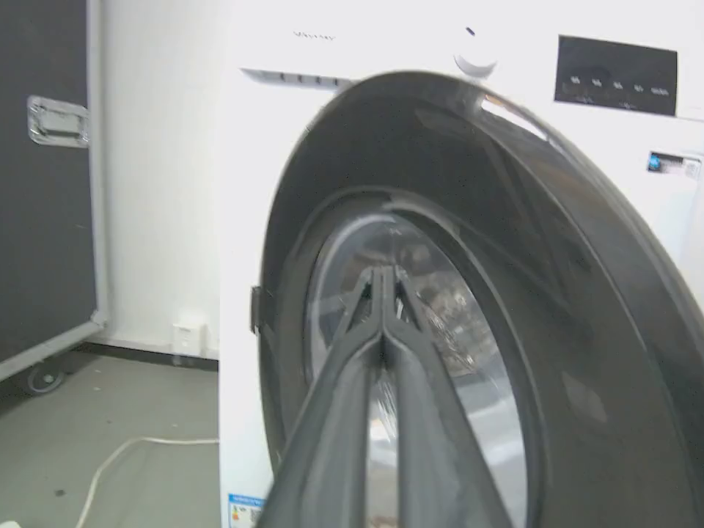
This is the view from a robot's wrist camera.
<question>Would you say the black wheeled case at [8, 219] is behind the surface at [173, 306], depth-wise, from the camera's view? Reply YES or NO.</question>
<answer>NO</answer>
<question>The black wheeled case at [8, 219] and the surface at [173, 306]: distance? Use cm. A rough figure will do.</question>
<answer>Around 45 cm</answer>
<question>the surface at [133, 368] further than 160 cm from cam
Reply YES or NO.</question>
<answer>NO</answer>
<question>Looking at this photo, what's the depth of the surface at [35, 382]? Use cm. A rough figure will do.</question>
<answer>Around 102 cm</answer>
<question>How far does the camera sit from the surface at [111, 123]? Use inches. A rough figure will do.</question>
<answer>Around 42 in</answer>
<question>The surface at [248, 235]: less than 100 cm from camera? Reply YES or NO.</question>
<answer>YES</answer>
